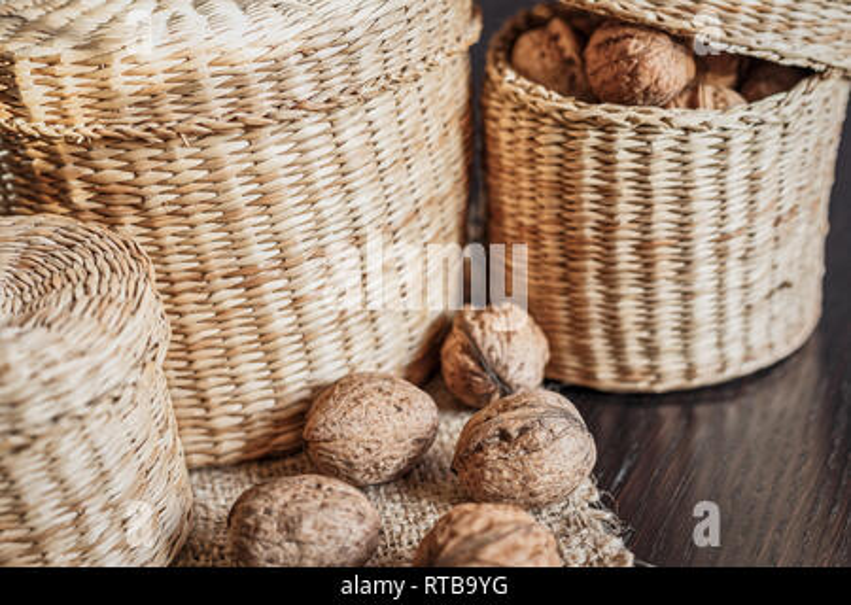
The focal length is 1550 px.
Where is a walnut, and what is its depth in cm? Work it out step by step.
Pixel: (303, 524)
Opposite edges: (227, 526), (381, 522)
Span in pixels = √((381 − 227)² + (526 − 522)²) = 154 px
Physical span ≈ 4.0 cm
Distance from the camera = focal length × physical span ÷ span in pixels = 1550 × 4.0 ÷ 154 = 40.3 cm
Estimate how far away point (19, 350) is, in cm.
37.2
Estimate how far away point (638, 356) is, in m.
0.485
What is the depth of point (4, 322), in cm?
38.2
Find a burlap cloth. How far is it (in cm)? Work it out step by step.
Pixel: (405, 505)
Opposite edges: (197, 498), (617, 520)
Span in pixels = √((617 − 197)² + (520 − 498)²) = 421 px
Physical span ≈ 12.0 cm
Distance from the camera = focal length × physical span ÷ span in pixels = 1550 × 12.0 ÷ 421 = 44.2 cm
